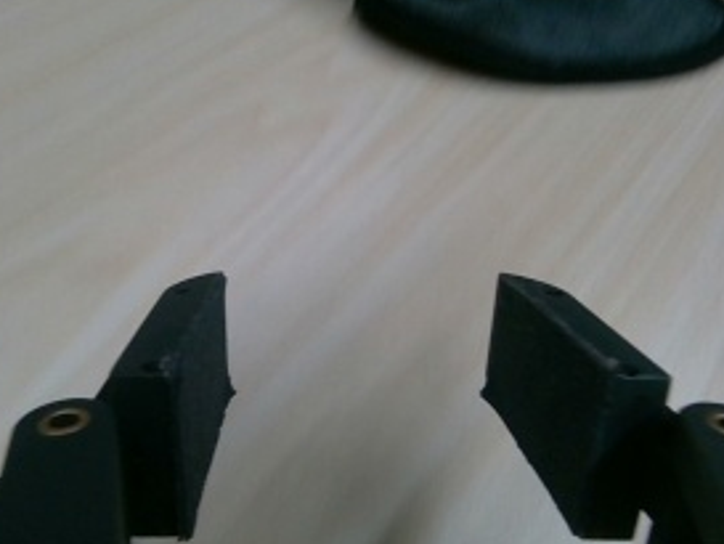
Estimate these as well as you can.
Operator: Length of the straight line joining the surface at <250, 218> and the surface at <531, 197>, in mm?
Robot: Around 86 mm, point to point.
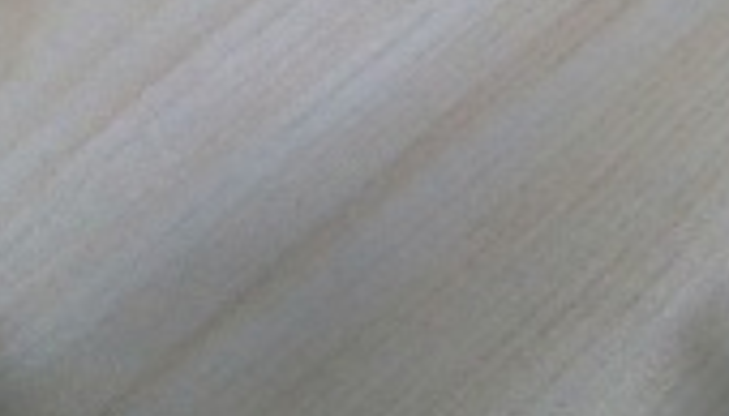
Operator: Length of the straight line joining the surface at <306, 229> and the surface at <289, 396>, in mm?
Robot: Around 19 mm, point to point.
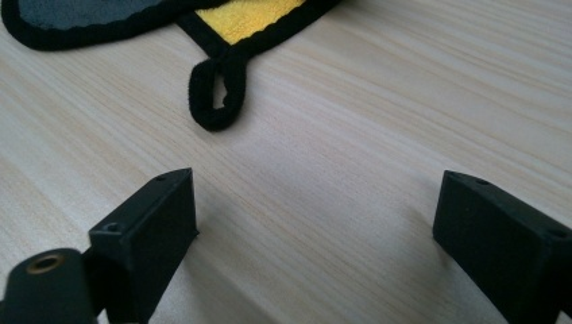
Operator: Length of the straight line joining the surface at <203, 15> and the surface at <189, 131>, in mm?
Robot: Around 75 mm, point to point.
